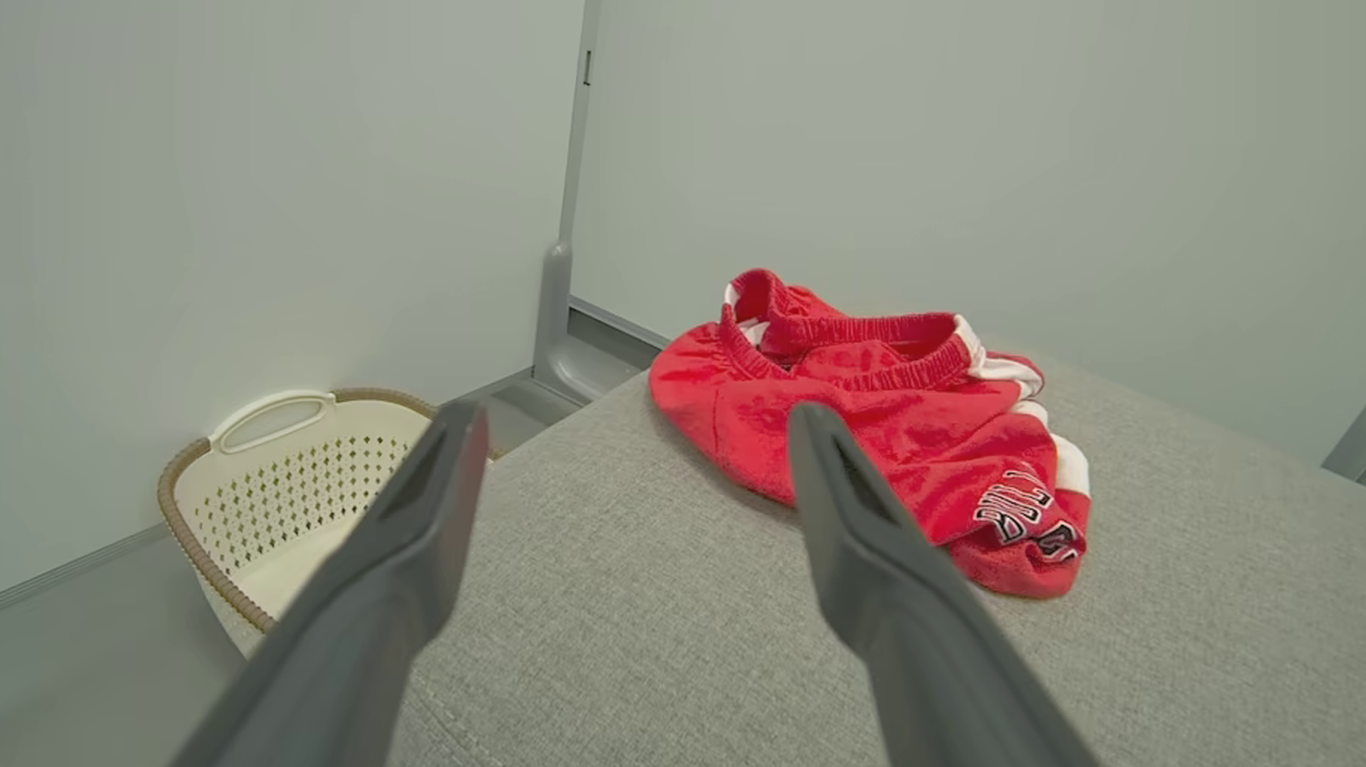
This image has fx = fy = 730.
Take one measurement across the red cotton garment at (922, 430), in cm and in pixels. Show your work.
Actual size ≈ 21.9 cm
Edges: (687, 332), (1087, 500)
Size in pixels = sqrt((1087 - 687)^2 + (500 - 332)^2) = 434 px
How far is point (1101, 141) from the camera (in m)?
0.70
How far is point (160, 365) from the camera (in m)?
0.56
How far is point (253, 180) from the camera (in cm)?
55.5
